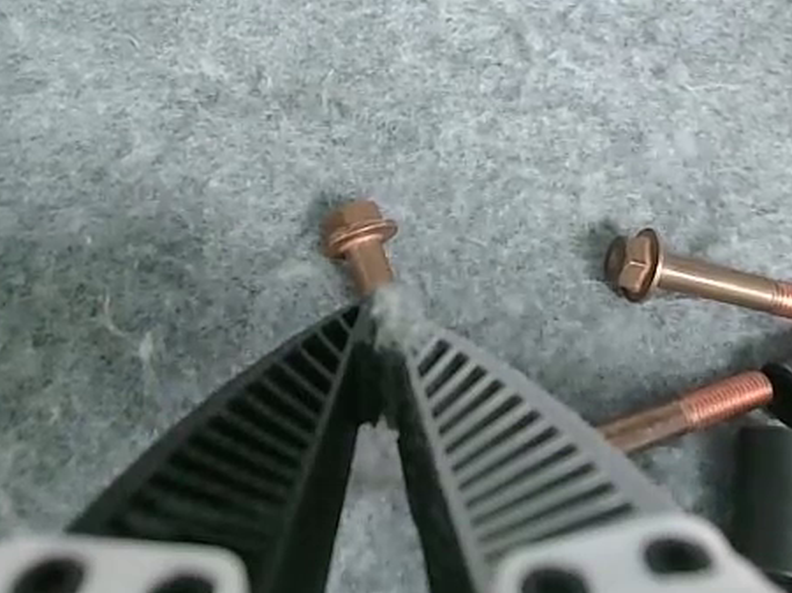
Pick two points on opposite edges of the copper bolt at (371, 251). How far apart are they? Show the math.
Actual size ≈ 2.3 cm
Edges: (334, 209), (393, 276)
Apparent size = sqrt((393 - 334)^2 + (276 - 209)^2) = 89 px
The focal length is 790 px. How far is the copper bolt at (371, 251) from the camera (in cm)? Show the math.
Distance from the camera = focal length * actual size / apparent size = 790 * 2.3 / 89 = 20.4 cm
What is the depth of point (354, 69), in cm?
23.1
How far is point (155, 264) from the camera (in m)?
0.196
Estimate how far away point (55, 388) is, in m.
0.180
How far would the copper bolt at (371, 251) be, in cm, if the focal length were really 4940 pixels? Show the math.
Distance from the camera = focal length * actual size / apparent size = 4940 * 2.3 / 89 = 127.7 cm
